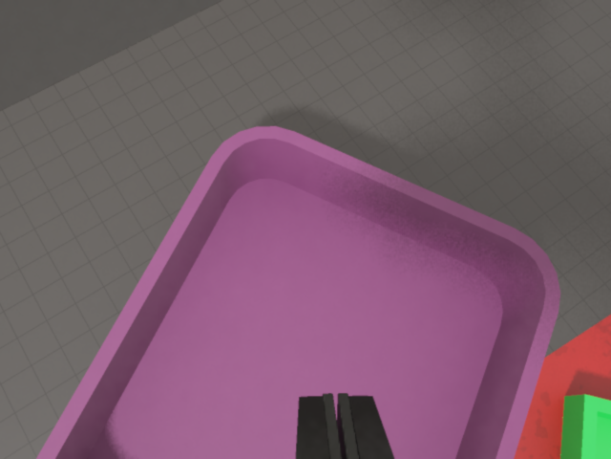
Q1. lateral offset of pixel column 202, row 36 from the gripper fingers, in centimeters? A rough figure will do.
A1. About 6 cm to the left.

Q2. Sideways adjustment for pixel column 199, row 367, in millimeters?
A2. It comes to 54 mm to the left.

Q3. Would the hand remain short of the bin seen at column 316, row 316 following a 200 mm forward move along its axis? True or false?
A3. False.

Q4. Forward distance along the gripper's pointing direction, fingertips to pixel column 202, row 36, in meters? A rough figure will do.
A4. Approx. 0.29 m.

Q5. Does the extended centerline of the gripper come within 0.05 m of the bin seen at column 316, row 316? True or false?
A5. False.

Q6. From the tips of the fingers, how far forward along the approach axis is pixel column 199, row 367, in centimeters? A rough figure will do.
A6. Pixel column 199, row 367 is 15 cm ahead.

